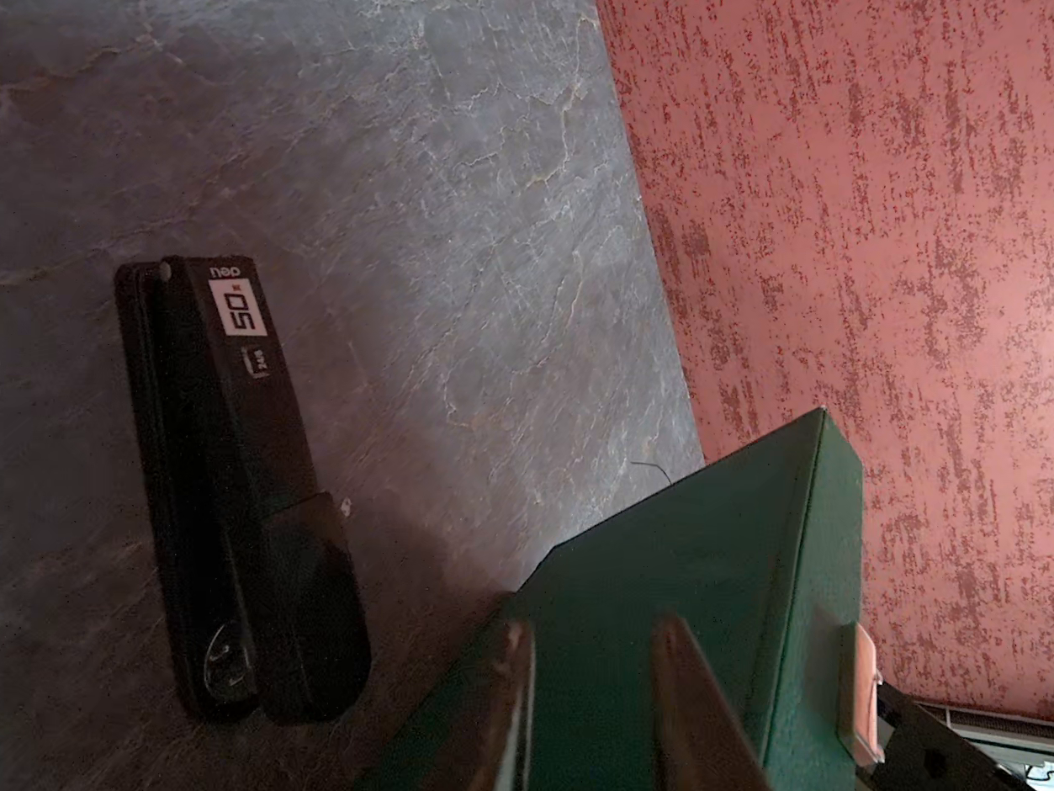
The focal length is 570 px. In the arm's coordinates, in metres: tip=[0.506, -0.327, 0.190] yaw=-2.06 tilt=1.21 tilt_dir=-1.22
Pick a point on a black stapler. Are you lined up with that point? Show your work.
Black stapler: at (256, 578)
Spot straight below the gripper: (103, 585)
Offset right in the image ~ 0.021 m
Offset up in the image ~ 0.002 m
Image right, in the arm's axes = (cos(yaw), sin(yaw)) = (cos(-2.06), sin(-2.06)) = (-0.470, -0.883)
Image up, in the arm's axes = (-sin(yaw), cos(yaw)) = (0.883, -0.470)
Move = offset right * image right + offset up * image up = 0.021 * (-0.470, -0.883) + 0.002 * (0.883, -0.470) = (-0.008, -0.019) m
New position = tip + move = (0.506, -0.327) + (-0.008, -0.019) = (0.498, -0.346) m
Distance to move = sqrt((-0.008)**2 + (-0.019)**2) = 0.021 m
Lined up (within 0.02 m)? 0.021 >= 0.02, so no
